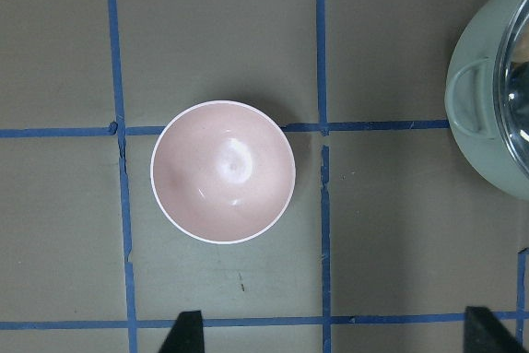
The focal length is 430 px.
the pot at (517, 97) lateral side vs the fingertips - Right.
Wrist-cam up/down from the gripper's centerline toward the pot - Up.
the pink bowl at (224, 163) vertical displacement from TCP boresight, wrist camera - Up by 23 millimetres.
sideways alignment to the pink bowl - Left by 101 millimetres.
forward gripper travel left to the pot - 320 millimetres.
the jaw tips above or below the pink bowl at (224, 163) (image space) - Below.
